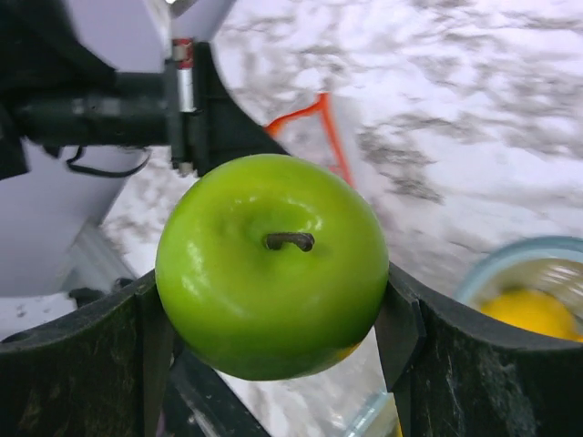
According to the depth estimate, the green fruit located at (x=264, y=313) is 92mm from the camera.
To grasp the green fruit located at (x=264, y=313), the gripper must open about 67mm.
